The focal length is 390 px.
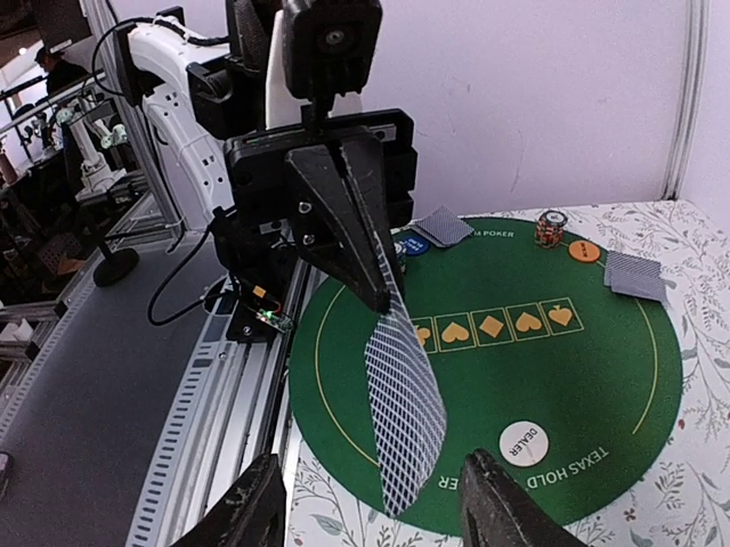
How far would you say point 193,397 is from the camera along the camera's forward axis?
1.399 feet

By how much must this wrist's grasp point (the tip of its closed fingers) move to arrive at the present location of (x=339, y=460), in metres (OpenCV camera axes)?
(-0.028, 0.130, 0.251)

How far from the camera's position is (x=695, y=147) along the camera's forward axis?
527 mm

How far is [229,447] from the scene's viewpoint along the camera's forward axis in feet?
1.21

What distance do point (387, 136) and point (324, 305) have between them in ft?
1.13

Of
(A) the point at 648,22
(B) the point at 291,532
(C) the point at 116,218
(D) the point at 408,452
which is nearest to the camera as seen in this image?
(D) the point at 408,452

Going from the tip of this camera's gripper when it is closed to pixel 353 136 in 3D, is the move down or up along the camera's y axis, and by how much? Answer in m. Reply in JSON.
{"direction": "up", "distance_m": 0.116}

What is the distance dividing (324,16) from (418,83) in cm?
50.7

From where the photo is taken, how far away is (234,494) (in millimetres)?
70

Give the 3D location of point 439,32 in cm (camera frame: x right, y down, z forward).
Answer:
(11.2, -36.6, 51.2)

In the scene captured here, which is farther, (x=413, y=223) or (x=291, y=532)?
(x=413, y=223)

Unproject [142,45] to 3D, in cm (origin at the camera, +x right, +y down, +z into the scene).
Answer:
(-24.9, -25.1, 33.1)

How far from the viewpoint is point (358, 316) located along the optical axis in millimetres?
492

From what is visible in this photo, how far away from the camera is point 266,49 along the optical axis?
205 mm

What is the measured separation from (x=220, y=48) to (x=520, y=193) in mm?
572

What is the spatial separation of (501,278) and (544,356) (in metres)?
0.14

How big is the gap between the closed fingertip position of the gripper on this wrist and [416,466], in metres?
0.02

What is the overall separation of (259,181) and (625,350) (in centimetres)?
42.1

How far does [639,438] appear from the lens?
0.29 meters

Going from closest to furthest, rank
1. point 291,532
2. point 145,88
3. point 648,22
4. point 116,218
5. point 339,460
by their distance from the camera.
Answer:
1. point 291,532
2. point 339,460
3. point 145,88
4. point 648,22
5. point 116,218

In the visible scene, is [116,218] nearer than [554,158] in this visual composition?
No

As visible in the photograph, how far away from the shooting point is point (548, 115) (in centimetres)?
58.1

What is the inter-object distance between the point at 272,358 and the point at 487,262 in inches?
12.57

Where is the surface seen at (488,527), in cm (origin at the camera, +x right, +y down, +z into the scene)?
(2.8, 5.9, 7.3)

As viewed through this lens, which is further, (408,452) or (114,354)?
(114,354)

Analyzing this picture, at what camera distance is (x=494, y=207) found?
707mm

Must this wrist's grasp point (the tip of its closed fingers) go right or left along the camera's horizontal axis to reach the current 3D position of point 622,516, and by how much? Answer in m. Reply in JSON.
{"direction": "right", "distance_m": 0.223}
